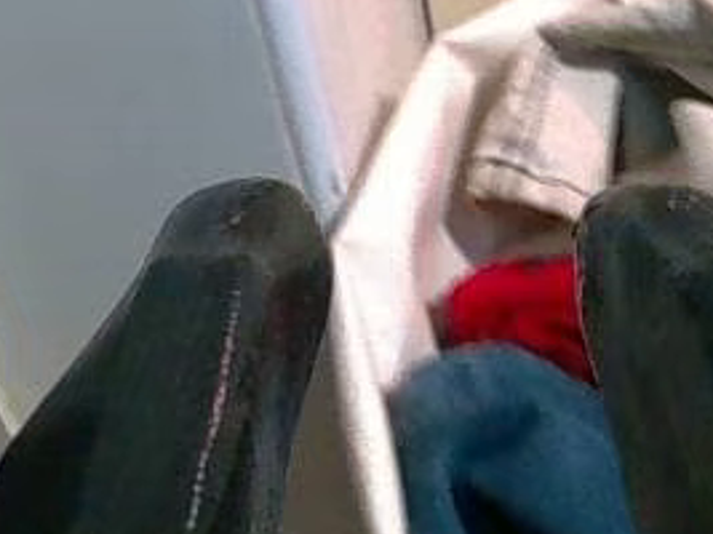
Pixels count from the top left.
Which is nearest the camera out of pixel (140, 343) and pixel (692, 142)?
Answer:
Pixel (140, 343)
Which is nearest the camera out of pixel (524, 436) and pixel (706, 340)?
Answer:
Pixel (706, 340)
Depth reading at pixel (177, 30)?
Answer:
~285mm
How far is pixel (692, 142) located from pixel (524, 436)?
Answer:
~142mm
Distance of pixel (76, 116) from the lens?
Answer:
~306mm
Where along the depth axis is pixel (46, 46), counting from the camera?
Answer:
~292mm
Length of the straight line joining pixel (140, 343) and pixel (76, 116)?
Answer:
~247mm
